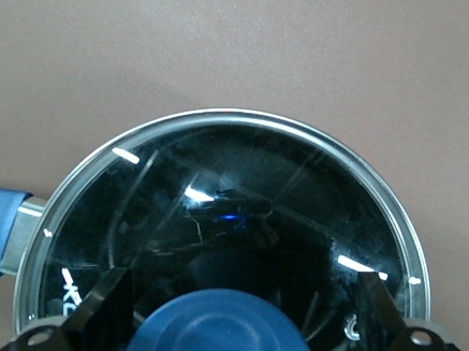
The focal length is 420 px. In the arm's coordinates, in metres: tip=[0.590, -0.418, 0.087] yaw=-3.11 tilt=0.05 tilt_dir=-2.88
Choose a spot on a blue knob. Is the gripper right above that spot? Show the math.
Blue knob: pixel (218, 333)
Spot straight below the gripper: (245, 281)
Gap right in the picture ≈ -0.008 m
Gap up in the picture ≈ -0.002 m
Picture right, in the arm's axes = (cos(yaw), sin(yaw)) = (cos(-3.11), sin(-3.11)) = (-1.000, -0.032)
Picture up, in the arm's axes = (-sin(yaw), cos(yaw)) = (0.032, -1.000)
Move = gap right × picture right + gap up × picture up = -0.008 × (-1.000, -0.032) + (-0.002) × (0.032, -1.000) = (0.008, 0.002) m
Target = tip + move = (0.590, -0.418) + (0.008, 0.002) = (0.598, -0.416) m
Distance to move = √(0.008² + 0.002²) = 0.008 m
Lined up (within 0.02 m)? 0.008 < 0.02, so yes
